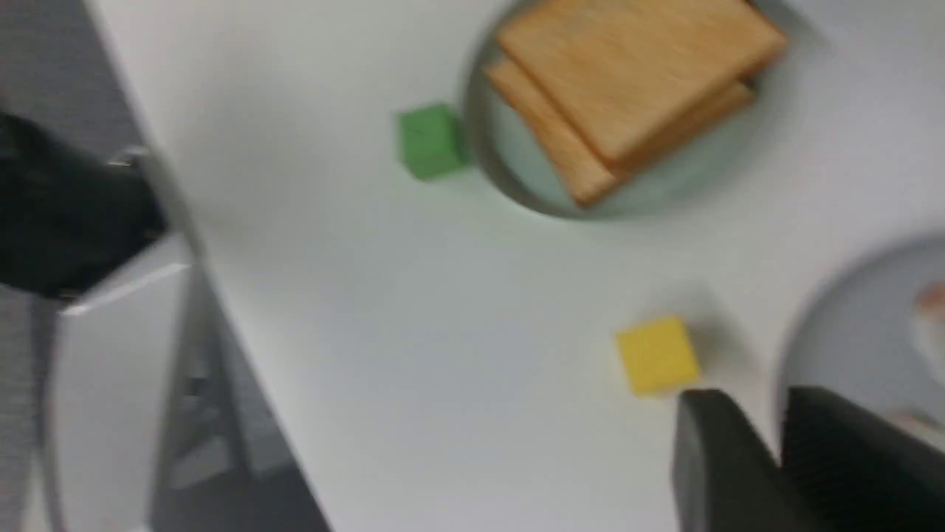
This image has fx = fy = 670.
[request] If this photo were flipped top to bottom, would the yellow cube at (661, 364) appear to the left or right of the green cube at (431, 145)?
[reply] right
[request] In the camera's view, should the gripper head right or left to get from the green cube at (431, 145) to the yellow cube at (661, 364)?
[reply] right
